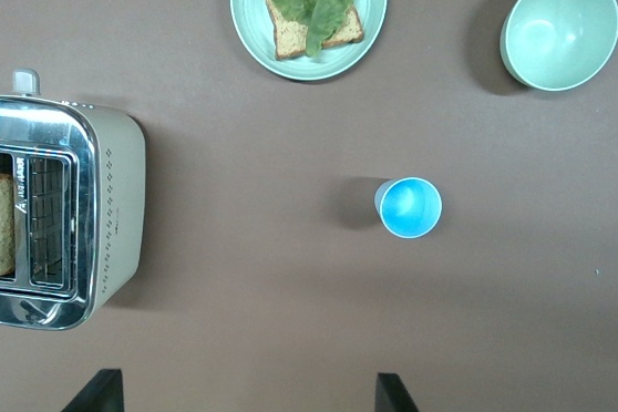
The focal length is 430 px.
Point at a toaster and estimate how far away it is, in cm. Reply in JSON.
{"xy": [72, 156], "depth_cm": 43.4}
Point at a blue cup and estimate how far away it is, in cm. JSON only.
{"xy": [408, 204], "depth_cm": 59.7}
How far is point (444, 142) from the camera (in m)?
0.601
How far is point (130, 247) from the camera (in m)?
0.569
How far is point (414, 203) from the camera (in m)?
0.586
